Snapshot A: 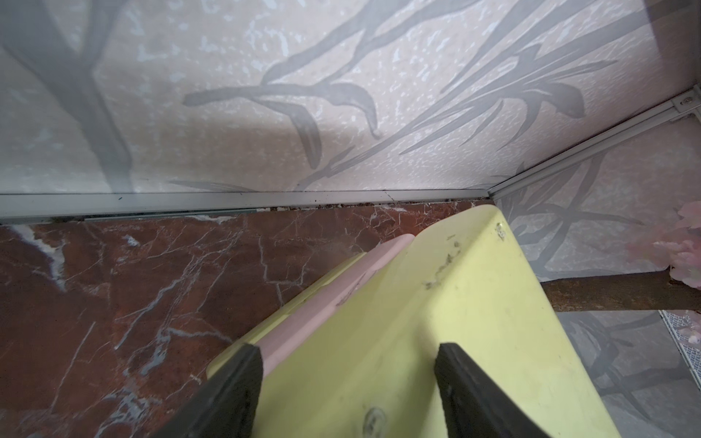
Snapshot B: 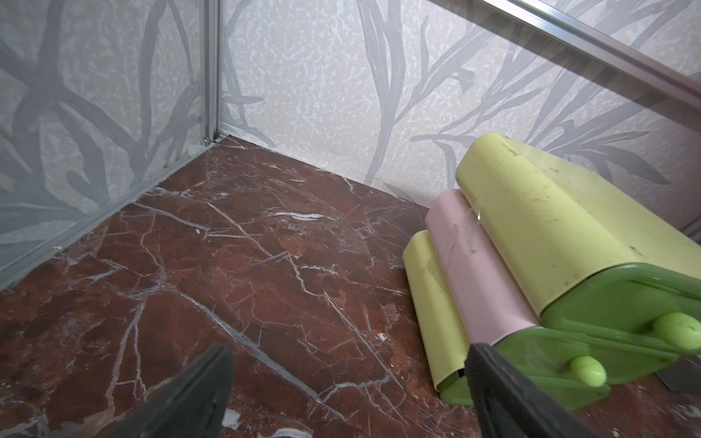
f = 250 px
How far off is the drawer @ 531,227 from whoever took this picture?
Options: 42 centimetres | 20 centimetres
20 centimetres
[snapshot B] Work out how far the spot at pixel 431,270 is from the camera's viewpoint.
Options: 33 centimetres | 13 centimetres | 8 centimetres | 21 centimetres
33 centimetres
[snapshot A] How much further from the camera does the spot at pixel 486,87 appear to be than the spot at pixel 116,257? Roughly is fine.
5 centimetres
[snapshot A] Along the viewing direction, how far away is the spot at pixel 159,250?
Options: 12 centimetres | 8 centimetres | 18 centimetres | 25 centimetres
25 centimetres
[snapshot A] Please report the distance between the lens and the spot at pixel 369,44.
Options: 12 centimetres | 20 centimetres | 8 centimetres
20 centimetres
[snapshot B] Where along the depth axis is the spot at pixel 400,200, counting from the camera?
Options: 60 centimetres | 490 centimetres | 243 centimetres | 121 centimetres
60 centimetres
